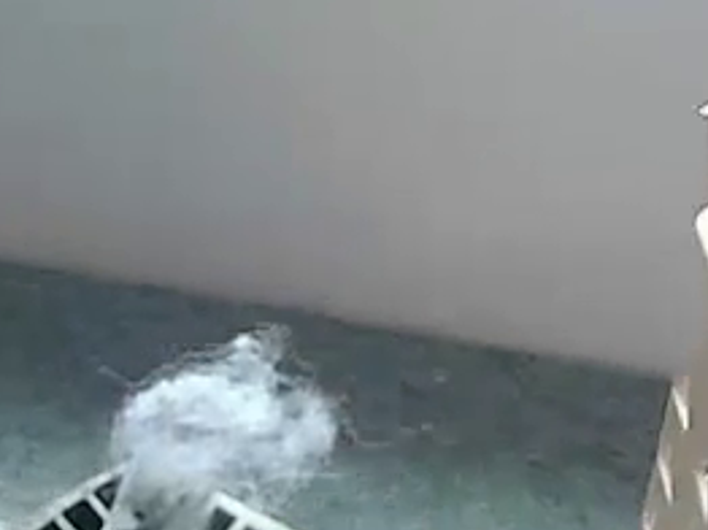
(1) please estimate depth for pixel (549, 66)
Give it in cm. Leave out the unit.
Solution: 46.5
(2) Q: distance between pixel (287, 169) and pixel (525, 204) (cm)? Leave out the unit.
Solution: 9.7
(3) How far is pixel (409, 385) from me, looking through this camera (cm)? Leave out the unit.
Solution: 48.6
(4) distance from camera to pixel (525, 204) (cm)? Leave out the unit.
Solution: 48.7
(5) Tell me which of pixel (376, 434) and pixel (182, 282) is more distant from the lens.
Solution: pixel (182, 282)
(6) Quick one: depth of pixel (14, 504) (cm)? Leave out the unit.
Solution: 39.1
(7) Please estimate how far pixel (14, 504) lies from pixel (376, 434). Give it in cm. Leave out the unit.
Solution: 13.5
